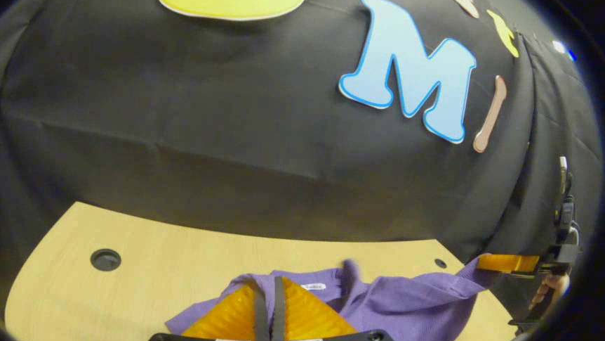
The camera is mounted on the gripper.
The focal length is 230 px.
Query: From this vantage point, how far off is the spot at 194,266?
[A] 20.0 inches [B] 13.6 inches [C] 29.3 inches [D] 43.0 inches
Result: B
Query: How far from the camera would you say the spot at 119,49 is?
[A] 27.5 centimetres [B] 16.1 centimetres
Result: A
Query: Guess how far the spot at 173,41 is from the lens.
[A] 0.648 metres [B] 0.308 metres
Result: B
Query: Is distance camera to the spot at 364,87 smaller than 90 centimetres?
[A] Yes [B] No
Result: A
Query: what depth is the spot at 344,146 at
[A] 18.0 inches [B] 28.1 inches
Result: A
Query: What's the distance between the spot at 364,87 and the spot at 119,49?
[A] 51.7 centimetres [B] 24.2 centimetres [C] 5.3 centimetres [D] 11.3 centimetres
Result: A
